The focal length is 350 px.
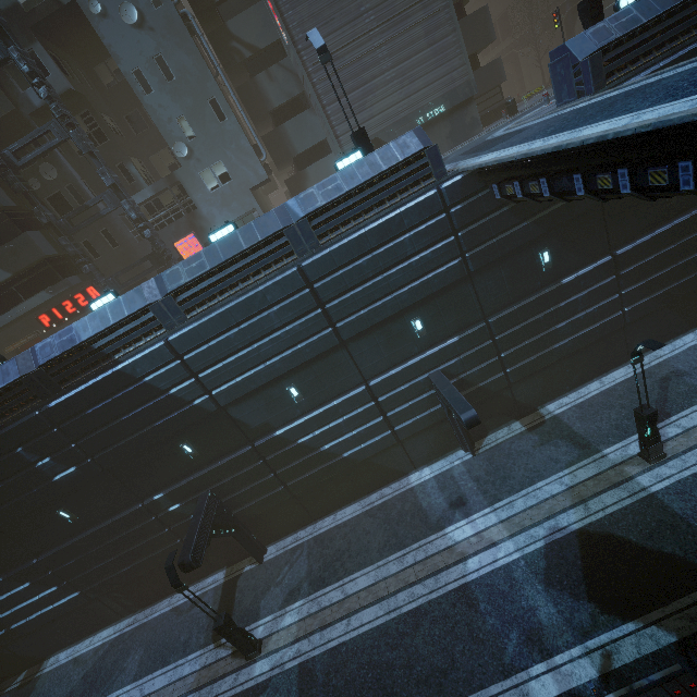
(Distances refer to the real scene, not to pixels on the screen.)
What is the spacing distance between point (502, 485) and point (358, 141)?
15.9 metres

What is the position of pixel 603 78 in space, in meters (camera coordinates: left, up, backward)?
(-9.33, 9.85, -12.73)

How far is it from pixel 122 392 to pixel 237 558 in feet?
36.0

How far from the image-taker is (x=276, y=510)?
1783 cm

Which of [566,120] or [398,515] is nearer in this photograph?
[566,120]

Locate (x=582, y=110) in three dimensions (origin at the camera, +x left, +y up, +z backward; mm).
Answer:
(-7263, 7399, -10836)

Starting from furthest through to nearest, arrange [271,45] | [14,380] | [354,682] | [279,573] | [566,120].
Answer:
[271,45], [279,573], [14,380], [354,682], [566,120]

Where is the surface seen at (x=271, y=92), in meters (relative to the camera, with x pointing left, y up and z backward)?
(5.01, 16.72, -22.72)

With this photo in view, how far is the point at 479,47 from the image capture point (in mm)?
23391

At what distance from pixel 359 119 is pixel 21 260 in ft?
71.4

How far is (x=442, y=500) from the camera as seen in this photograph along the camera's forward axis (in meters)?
15.9

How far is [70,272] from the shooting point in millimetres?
22297

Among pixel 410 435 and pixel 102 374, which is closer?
pixel 102 374

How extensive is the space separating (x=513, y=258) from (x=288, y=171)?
29.5m

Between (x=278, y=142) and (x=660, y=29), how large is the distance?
19.8 meters

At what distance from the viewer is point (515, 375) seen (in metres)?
16.5

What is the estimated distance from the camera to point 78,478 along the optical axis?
1534cm

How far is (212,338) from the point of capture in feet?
45.7

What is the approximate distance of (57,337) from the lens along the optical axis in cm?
1393

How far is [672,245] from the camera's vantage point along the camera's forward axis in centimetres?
1520

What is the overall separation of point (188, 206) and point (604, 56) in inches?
887

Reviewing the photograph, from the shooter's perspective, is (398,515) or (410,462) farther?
(410,462)

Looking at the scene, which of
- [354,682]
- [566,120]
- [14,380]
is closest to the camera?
[566,120]
